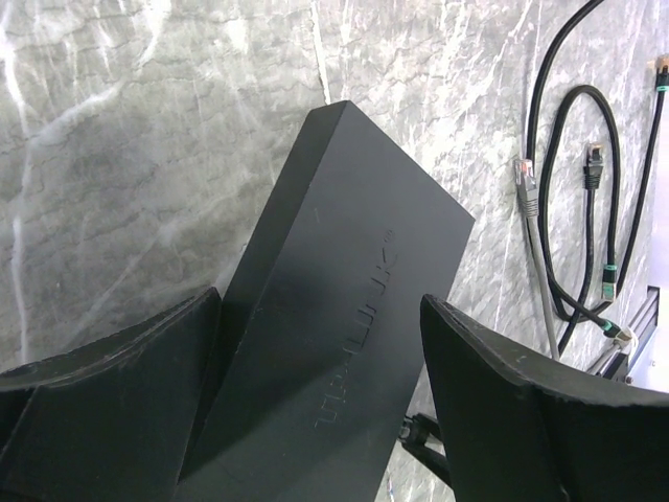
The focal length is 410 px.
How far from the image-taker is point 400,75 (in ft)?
0.672

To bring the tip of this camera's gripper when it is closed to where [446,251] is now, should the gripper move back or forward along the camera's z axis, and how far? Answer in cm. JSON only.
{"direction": "forward", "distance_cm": 4.9}

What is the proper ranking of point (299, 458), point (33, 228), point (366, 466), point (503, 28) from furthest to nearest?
point (503, 28), point (366, 466), point (299, 458), point (33, 228)

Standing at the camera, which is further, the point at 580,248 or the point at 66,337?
the point at 580,248

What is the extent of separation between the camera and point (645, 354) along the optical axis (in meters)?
0.703

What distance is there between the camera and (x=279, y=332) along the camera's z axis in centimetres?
14.2

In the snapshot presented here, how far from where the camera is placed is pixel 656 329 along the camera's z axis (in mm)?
697

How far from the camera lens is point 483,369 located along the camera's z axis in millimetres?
86

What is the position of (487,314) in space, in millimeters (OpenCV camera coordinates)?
(112, 44, 296)

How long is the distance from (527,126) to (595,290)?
0.850 feet

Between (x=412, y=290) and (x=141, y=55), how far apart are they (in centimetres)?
13.7

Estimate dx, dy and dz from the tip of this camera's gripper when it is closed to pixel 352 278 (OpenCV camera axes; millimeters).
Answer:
(14, -8, 12)

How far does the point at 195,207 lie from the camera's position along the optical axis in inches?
5.70

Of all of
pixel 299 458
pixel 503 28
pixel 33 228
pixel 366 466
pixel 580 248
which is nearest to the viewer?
pixel 33 228

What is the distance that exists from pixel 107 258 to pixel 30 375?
0.061m

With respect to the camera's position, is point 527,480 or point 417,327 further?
point 417,327

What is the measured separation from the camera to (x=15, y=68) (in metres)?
0.108

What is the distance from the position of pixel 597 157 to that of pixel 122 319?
421 millimetres

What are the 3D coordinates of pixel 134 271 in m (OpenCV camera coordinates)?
(-0.065, 0.006, 0.134)

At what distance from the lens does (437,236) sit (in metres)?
0.192

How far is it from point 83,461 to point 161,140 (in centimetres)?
9.8

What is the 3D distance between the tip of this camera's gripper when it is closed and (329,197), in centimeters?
3.9

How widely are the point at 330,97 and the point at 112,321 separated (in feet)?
0.404

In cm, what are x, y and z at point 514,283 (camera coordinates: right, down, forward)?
(14.3, 2.4, 32.0)

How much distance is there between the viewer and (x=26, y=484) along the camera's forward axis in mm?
63

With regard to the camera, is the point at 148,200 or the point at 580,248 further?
the point at 580,248

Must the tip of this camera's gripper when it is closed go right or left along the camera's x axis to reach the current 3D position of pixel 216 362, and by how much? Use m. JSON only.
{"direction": "left", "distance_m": 0.034}
